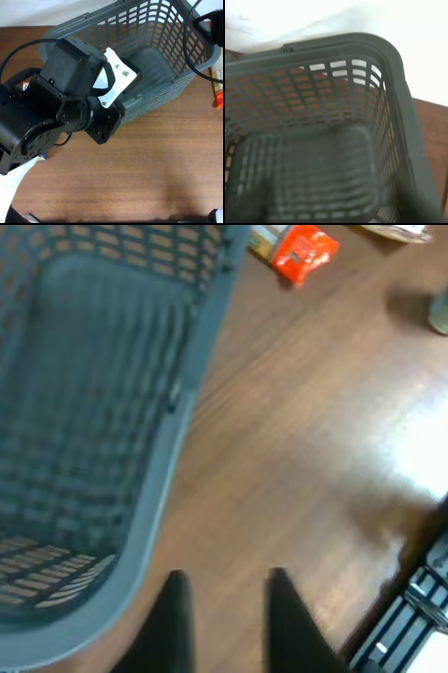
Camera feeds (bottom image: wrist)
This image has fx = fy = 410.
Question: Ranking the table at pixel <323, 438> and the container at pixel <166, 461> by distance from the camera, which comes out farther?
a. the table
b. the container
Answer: a.

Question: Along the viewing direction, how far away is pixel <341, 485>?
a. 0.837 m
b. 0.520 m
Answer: b.

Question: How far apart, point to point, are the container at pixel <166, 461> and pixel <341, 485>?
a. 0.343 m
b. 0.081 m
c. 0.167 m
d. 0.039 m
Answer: a.

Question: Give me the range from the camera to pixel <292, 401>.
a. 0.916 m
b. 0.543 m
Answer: b.

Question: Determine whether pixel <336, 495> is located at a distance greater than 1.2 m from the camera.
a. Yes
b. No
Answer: b.

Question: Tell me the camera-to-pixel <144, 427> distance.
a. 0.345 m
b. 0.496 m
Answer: b.

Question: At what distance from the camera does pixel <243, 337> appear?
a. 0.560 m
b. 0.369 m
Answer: a.

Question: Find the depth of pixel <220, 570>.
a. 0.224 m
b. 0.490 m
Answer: b.

